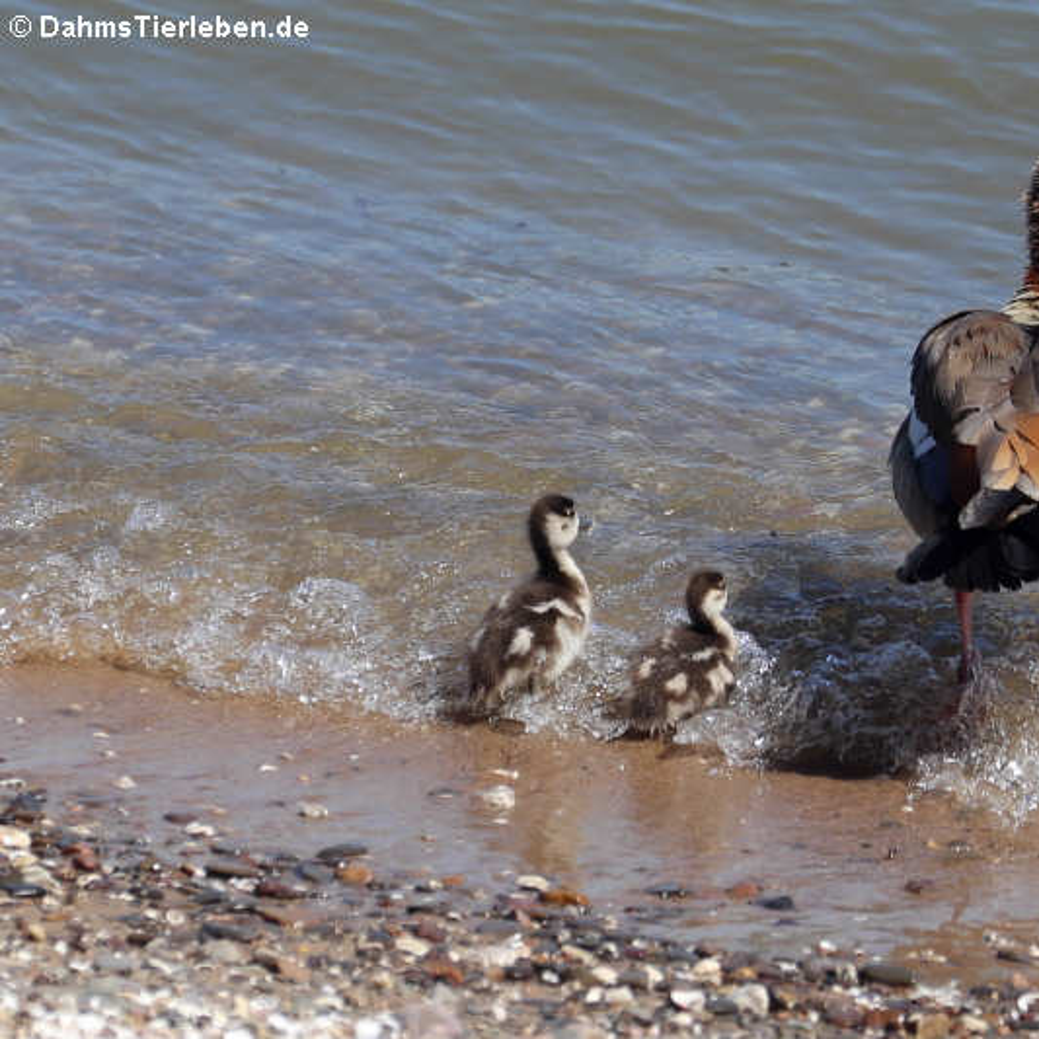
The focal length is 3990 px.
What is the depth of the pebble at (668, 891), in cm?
1123.4
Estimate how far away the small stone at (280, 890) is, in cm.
1045.3
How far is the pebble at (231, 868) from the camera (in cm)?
1075.0
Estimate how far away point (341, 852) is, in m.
11.328
